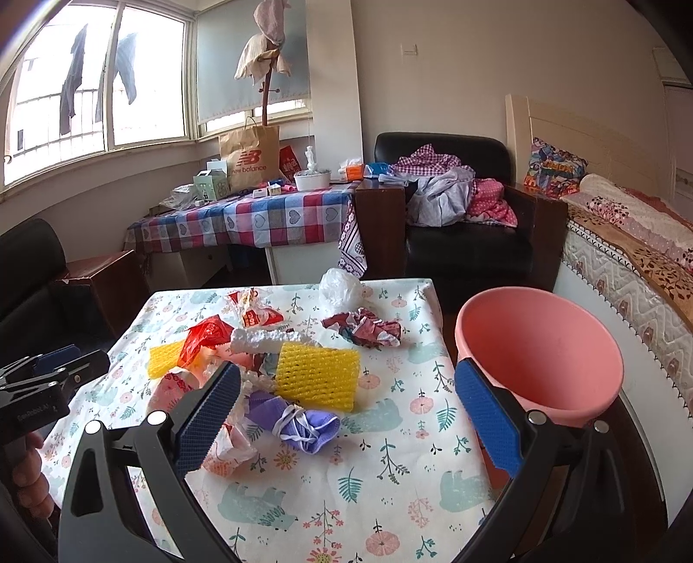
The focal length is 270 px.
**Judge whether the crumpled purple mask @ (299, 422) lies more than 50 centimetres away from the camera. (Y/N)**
N.

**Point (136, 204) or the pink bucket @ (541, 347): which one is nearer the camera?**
The pink bucket @ (541, 347).

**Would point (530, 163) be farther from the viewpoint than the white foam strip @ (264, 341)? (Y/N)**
Y.

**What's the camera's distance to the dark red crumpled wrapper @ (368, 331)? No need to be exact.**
29 centimetres.

